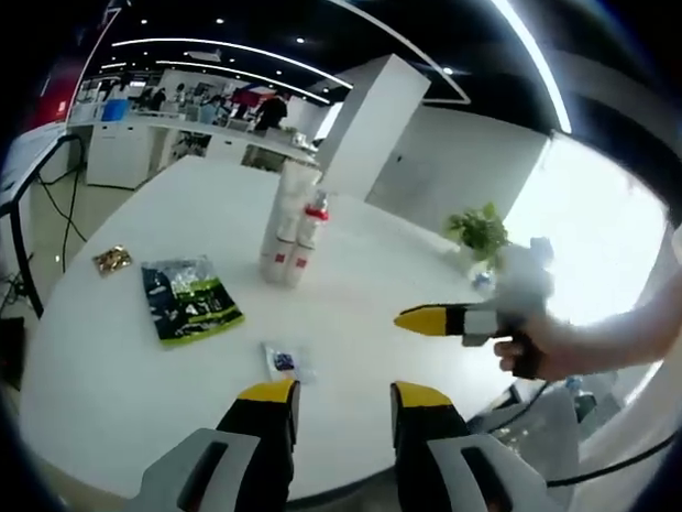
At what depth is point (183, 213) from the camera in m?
0.425

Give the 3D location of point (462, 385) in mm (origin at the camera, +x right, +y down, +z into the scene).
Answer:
(219, 229, 330)

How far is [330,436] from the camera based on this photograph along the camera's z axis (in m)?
0.186

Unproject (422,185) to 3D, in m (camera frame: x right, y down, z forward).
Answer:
(1.125, -0.996, 3.002)

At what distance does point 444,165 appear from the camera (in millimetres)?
2743

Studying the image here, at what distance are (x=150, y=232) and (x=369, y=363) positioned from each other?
0.440 meters

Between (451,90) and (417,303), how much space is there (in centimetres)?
346.4

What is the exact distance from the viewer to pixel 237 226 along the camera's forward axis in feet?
1.563

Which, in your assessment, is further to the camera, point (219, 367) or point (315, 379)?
point (315, 379)

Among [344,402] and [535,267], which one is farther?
[344,402]

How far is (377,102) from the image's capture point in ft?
7.661

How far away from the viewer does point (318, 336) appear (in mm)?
311

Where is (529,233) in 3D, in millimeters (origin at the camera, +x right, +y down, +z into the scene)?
(1910, -277, 1795)

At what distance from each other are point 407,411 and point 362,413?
195mm

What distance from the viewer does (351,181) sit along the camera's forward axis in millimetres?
2856

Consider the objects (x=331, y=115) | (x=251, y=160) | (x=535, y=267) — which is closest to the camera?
(x=535, y=267)

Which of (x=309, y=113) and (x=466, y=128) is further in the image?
(x=309, y=113)

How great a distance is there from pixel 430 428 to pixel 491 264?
1158mm

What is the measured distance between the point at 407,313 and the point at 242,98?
5097 millimetres

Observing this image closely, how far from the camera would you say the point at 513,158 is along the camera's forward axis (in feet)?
6.469

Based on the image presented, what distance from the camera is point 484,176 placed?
227.8 cm

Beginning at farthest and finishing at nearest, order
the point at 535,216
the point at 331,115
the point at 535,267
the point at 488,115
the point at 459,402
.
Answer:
the point at 331,115 → the point at 488,115 → the point at 535,216 → the point at 459,402 → the point at 535,267

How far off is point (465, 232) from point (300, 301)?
96.9cm
